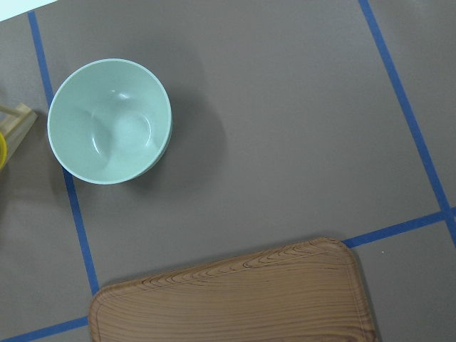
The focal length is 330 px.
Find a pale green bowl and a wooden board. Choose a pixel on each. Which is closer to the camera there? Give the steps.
Pale green bowl: pixel (110, 122), depth: about 39.3 cm
Wooden board: pixel (229, 299), depth: about 35.3 cm
Compare the depths: 35.3 < 39.3
Answer: wooden board
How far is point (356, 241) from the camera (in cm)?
36.1
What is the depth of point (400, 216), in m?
0.360
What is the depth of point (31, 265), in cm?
39.4
